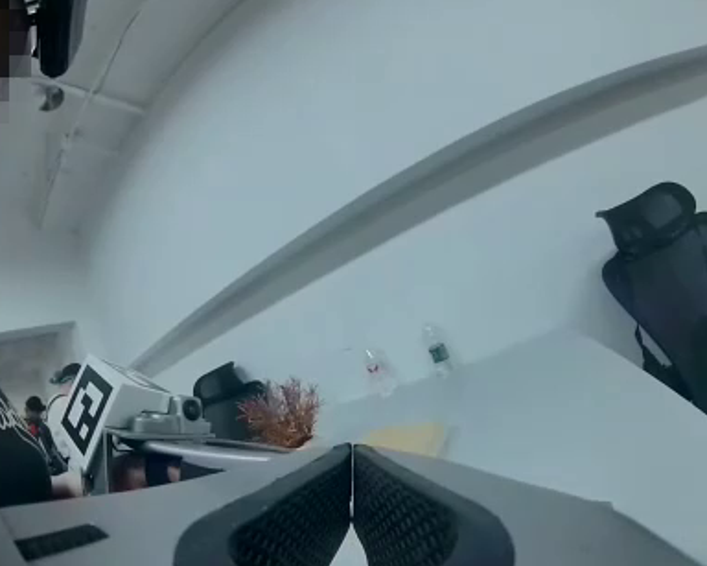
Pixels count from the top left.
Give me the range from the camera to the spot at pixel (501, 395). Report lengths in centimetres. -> 61 cm
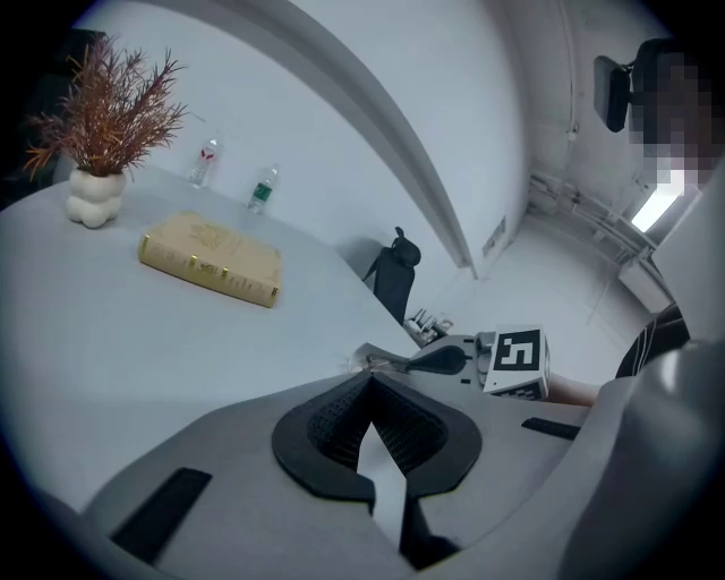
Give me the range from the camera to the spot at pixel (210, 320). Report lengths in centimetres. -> 17 cm
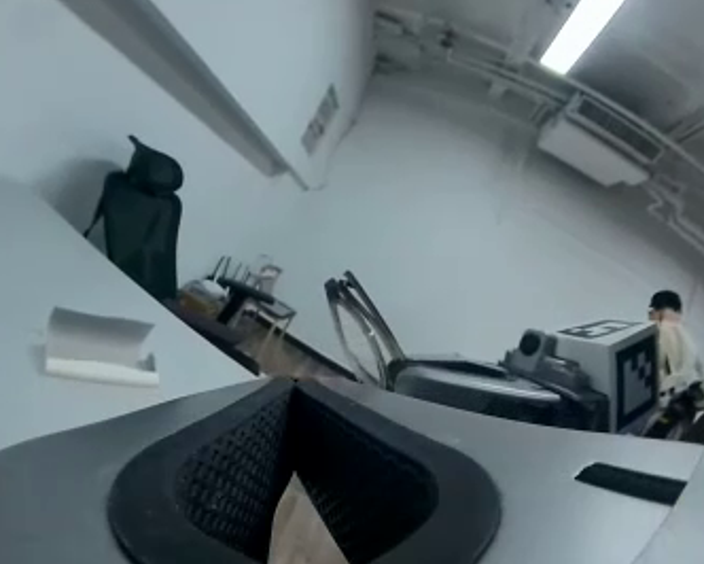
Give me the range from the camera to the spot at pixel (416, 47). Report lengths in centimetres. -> 245 cm
